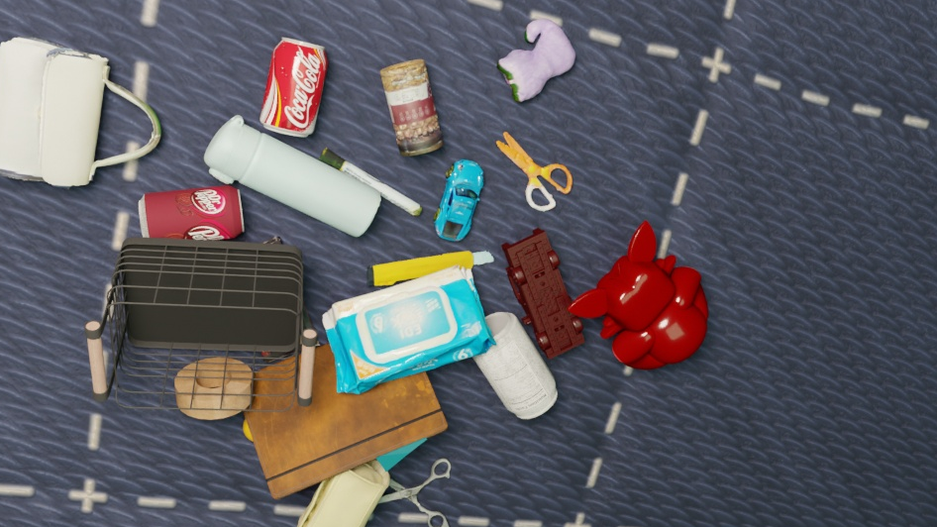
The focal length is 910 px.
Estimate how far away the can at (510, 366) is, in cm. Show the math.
Edges: (484, 318), (544, 413)
Physical size parallel to the image plane ~ 15.1 cm
Apparent size = sqrt((544 - 484)**2 + (413 - 318)**2) = 112 px
Depth = focal length * physical size / apparent size = 910 * 15.1 / 112 = 122.7 cm
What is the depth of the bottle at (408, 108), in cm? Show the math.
Edges: (401, 62), (422, 154)
Physical size parallel to the image plane ~ 11.4 cm
Apparent size = sqrt((422 - 401)**2 + (154 - 62)**2) = 94 px
Depth = focal length * physical size / apparent size = 910 * 11.4 / 94 = 110.4 cm
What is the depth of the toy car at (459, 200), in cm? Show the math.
Edges: (470, 160), (448, 241)
Physical size parallel to the image plane ~ 10.7 cm
Apparent size = sqrt((470 - 448)**2 + (241 - 160)**2) = 84 px
Depth = focal length * physical size / apparent size = 910 * 10.7 / 84 = 115.9 cm
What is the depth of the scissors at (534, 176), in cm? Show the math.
Edges: (495, 143), (572, 188)
Physical size parallel to the image plane ~ 11.6 cm
Apparent size = sqrt((572 - 495)**2 + (188 - 143)**2) = 89 px
Depth = focal length * physical size / apparent size = 910 * 11.6 / 89 = 118.6 cm
